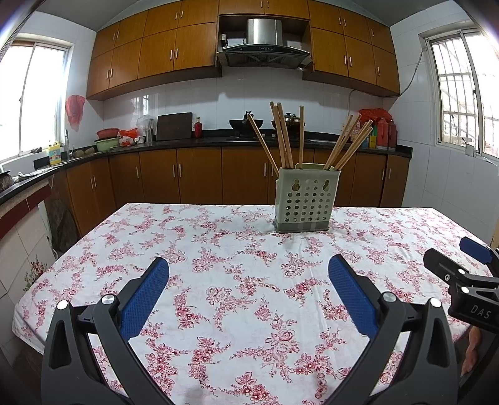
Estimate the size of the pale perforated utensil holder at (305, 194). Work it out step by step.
Actual size ≈ 15.0 cm
Opposite edges: (304, 231), (309, 163)
Apparent size = √((309 - 304)² + (231 - 163)²) = 68 px
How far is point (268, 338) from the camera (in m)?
0.175
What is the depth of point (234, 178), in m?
1.525
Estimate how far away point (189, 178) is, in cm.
151.7
